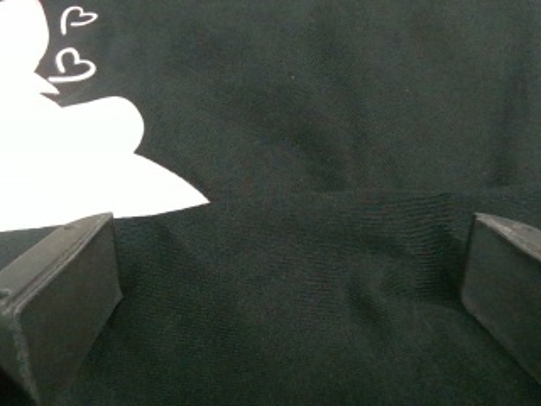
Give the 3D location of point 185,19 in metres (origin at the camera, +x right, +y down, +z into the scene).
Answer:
(-0.031, -0.066, 0.130)

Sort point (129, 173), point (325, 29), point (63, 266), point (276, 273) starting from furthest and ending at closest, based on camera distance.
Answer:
point (325, 29) → point (129, 173) → point (276, 273) → point (63, 266)

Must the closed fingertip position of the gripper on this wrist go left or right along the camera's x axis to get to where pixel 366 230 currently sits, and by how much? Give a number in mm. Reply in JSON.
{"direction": "right", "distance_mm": 18}

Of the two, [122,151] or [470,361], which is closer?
[470,361]

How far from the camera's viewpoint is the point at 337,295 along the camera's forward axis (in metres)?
0.084

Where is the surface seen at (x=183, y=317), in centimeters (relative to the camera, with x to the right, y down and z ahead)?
(-1.9, 2.5, 8.1)

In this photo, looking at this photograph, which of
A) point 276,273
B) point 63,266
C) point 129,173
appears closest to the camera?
point 63,266

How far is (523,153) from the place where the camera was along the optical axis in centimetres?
11.2

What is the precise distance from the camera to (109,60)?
0.124 meters

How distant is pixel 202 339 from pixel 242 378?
0.039 feet

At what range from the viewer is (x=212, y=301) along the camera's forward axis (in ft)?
0.270

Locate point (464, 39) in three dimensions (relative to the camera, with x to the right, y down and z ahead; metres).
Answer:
(0.069, -0.058, 0.132)

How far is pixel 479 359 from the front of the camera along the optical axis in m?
0.080

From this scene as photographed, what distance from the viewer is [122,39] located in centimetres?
12.8

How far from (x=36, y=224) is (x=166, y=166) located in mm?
35

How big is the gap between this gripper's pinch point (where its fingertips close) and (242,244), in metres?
0.028

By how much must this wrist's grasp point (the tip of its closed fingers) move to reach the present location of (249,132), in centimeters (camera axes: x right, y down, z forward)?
(-1.1, -2.9, 0.3)

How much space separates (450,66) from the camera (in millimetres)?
128

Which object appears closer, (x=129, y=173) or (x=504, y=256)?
(x=504, y=256)

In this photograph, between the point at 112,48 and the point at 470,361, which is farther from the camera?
the point at 112,48

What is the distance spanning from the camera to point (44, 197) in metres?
0.098

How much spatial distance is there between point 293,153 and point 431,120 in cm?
4.6

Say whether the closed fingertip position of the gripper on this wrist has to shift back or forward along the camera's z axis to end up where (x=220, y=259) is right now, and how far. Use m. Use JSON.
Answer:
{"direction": "back", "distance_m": 0.027}

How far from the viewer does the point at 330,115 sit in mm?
117

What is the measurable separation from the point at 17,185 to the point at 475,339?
126 mm

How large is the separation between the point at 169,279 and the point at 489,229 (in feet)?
0.229
